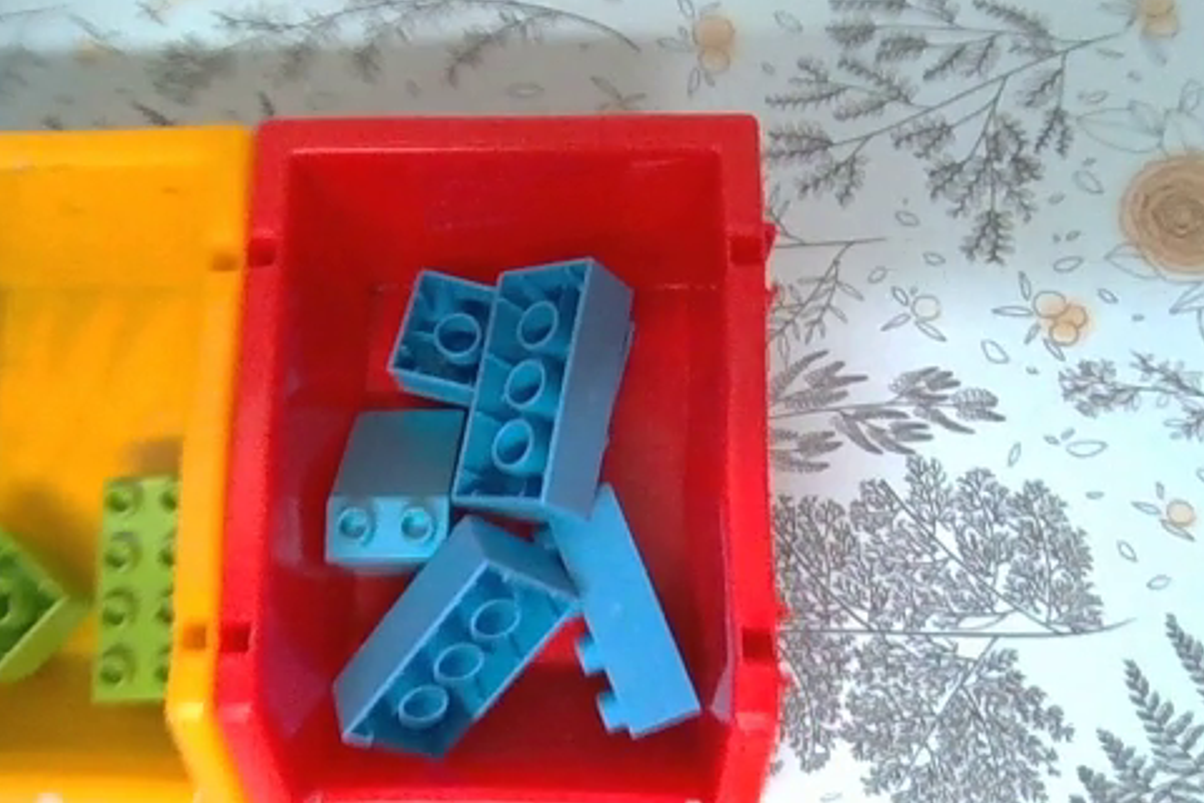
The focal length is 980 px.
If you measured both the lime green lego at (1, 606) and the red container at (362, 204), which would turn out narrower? The lime green lego.
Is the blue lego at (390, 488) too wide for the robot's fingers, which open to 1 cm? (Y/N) Y.
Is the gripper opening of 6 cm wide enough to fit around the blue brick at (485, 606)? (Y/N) Y.
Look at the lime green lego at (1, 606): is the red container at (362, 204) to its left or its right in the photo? Right.
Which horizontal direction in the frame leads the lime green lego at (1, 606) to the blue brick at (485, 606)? Right.
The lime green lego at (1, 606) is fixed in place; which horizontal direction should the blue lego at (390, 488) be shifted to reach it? Left.
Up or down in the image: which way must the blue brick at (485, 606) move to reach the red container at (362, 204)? Up.
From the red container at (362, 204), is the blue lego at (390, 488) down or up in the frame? Down.
